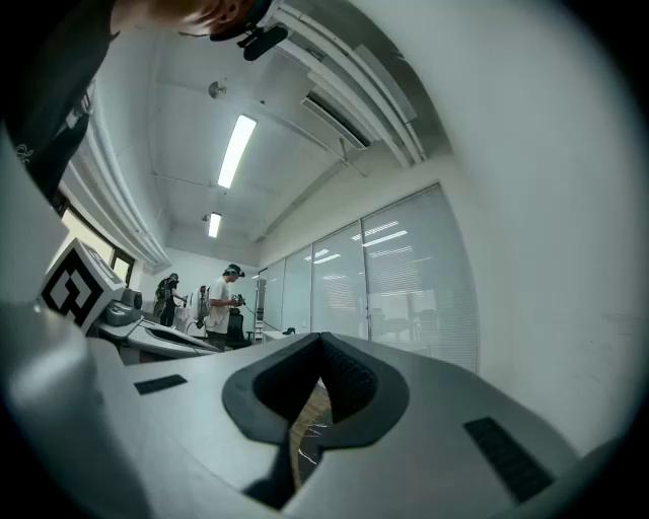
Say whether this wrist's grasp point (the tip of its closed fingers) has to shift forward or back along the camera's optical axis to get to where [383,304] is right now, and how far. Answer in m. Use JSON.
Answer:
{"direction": "forward", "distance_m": 1.437}

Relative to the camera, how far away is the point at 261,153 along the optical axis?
2.149m

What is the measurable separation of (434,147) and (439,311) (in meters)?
1.774

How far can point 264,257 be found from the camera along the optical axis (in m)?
4.827

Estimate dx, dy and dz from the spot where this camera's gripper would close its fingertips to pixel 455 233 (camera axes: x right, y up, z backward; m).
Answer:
(1.200, 0.257, -1.006)

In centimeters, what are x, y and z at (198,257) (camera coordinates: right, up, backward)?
(-390.2, -5.1, -401.9)

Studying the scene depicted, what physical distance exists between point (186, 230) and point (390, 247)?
5.552 m

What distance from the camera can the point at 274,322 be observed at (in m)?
3.450

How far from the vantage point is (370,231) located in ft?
6.218

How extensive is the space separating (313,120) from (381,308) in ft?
8.230

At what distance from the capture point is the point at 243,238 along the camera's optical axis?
502.8 cm

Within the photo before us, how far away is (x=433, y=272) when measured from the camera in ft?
3.998

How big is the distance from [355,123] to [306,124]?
0.783m

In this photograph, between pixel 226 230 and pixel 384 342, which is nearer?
pixel 384 342

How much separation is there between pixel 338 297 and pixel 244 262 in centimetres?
403.3

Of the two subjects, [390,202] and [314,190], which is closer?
[390,202]

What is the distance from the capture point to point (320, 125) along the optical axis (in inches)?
67.67

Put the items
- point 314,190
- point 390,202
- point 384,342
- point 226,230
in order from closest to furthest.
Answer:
point 384,342 → point 390,202 → point 314,190 → point 226,230

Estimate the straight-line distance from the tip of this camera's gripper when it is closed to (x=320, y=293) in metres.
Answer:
2.339

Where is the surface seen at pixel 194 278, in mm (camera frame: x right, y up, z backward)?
(-3888, -663, -3802)

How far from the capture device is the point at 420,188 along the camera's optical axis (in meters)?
1.424

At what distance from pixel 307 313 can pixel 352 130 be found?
8.842 feet

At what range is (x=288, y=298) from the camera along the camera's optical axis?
3.121 m

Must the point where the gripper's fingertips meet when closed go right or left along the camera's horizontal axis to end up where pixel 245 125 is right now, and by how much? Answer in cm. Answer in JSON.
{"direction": "left", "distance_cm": 77.9}

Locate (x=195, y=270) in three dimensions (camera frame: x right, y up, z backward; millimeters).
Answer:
(-3908, -423, -3881)

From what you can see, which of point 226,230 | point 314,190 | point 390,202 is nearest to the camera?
point 390,202

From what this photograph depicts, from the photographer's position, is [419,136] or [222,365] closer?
[222,365]
